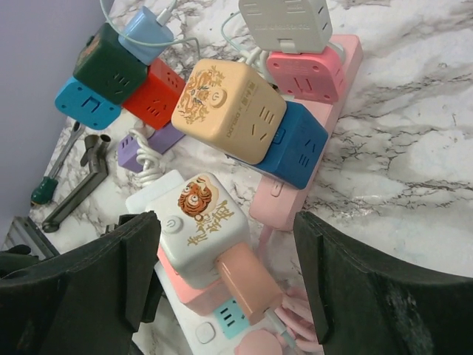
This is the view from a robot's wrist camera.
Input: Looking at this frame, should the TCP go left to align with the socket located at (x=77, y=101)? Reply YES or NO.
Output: YES.
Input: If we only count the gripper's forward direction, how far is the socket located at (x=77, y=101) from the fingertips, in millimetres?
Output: 207 millimetres.
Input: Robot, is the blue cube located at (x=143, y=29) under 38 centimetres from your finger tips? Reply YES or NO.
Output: YES.
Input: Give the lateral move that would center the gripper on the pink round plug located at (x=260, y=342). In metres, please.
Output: 0.024 metres to the right.
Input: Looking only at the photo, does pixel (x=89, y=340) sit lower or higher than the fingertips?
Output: Lower.
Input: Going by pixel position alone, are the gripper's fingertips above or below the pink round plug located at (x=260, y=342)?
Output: Above.
